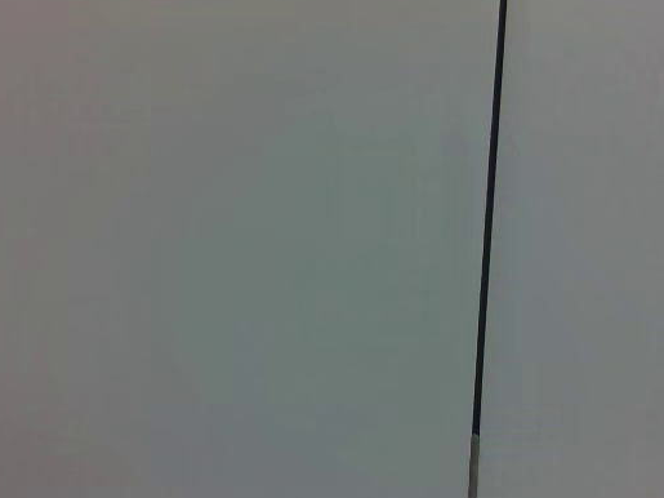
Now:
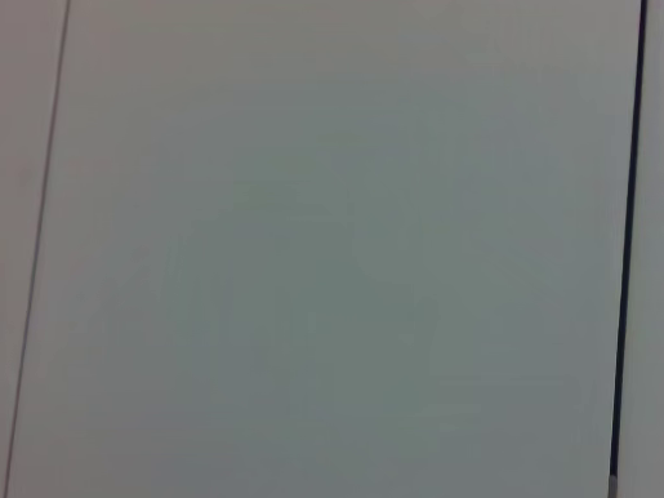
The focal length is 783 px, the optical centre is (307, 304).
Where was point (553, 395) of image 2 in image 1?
[418, 358]
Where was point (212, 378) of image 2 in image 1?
[71, 349]
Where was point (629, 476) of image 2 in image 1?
[491, 437]
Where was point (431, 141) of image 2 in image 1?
[297, 98]
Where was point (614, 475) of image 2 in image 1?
[476, 434]
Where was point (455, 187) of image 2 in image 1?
[322, 147]
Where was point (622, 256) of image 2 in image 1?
[484, 217]
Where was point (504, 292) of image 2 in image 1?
[371, 255]
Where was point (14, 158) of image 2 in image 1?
out of view
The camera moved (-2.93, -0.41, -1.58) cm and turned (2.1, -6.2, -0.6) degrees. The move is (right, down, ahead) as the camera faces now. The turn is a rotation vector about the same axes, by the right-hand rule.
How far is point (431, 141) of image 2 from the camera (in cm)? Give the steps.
Match in image 1: (297, 98)
Lens distortion: small
Without the rotation = (297, 98) rotated by (-2.1, 6.2, 0.6) degrees = (384, 128)
Disparity in x = 384 − 431 = -47 px
Pixels from centre = 384 − 307 = 77 px
Depth = (focal length × move right − pixels from centre × move ahead) ÷ disparity = (783 × (-2.93) − 77 × (-1.58)) ÷ (-47) = (-2294.19 − (-121.66)) ÷ (-47) = -2172.53 ÷ (-47) = 46.2 cm
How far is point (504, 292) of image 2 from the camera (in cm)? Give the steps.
Match in image 1: (371, 255)
Lens distortion: small
Without the rotation = (371, 255) rotated by (-2.1, 6.2, 0.6) degrees = (458, 284)
Disparity in x = 458 − 504 = -46 px
Pixels from centre = 458 − 307 = 151 px
Depth = (focal length × move right − pixels from centre × move ahead) ÷ disparity = (783 × (-2.93) − 151 × (-1.58)) ÷ (-46) = (-2294.19 − (-238.58)) ÷ (-46) = -2055.61 ÷ (-46) = 44.7 cm
